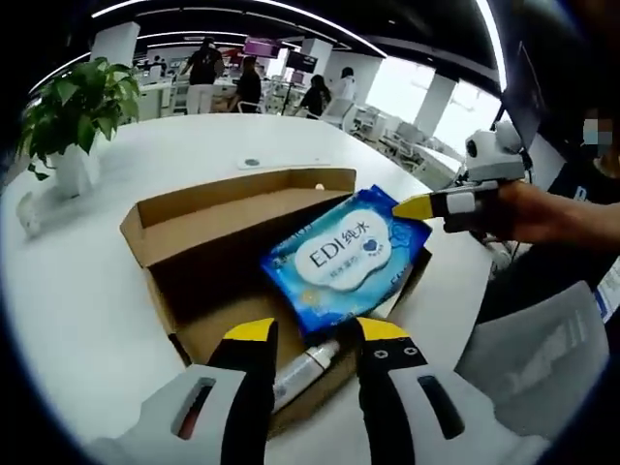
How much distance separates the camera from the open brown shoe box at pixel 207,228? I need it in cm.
Approximately 19.3cm.
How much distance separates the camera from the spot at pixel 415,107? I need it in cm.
Approximately 393.8cm.
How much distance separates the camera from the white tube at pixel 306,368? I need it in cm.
Approximately 15.8cm.
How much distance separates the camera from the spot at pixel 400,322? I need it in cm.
Approximately 25.9cm.
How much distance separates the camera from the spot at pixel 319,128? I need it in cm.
Approximately 95.3cm.
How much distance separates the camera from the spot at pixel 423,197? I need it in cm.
Approximately 19.5cm.
